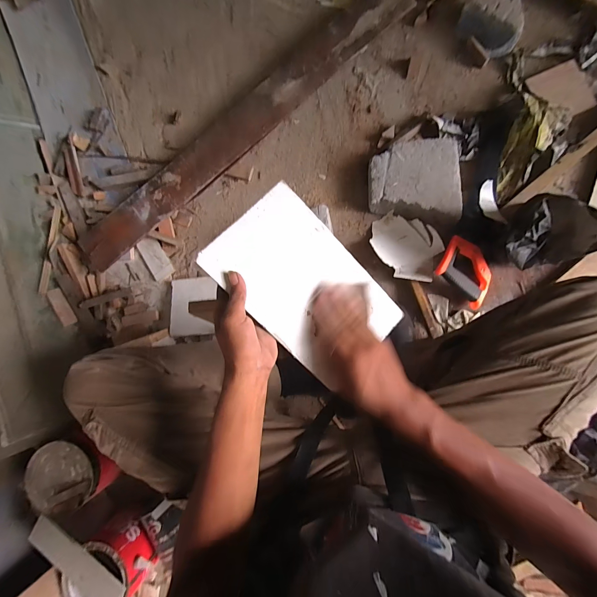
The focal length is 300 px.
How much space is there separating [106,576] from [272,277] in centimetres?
72.6

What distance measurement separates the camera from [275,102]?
0.79 m

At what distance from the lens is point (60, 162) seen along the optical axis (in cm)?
87.5

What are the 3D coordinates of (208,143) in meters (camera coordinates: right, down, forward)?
(-0.241, -0.415, 0.801)

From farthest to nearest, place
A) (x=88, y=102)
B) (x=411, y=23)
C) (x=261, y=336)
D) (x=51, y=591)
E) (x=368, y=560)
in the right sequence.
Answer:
1. (x=88, y=102)
2. (x=411, y=23)
3. (x=51, y=591)
4. (x=261, y=336)
5. (x=368, y=560)

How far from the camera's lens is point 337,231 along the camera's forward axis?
77.5cm

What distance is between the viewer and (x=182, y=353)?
1.899 feet

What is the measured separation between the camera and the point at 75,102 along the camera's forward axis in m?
0.91

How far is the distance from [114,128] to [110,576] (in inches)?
43.66

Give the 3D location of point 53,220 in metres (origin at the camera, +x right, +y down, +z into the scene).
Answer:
(-0.685, -0.220, 0.843)

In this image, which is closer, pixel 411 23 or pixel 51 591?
pixel 51 591

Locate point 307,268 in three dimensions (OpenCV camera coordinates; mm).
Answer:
(12, -40, 394)

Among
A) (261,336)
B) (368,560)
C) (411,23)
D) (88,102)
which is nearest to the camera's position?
(368,560)

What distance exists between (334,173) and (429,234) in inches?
11.41

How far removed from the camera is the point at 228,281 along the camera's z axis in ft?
1.19

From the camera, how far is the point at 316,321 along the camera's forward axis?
39.1cm

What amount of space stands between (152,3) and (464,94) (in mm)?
947

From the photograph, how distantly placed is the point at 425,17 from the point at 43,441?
4.592 feet

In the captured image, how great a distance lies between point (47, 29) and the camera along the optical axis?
3.089ft

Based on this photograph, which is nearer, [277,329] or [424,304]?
[277,329]

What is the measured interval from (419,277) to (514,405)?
0.35m

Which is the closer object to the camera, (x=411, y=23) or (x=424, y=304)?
(x=424, y=304)

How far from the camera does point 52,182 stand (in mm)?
880
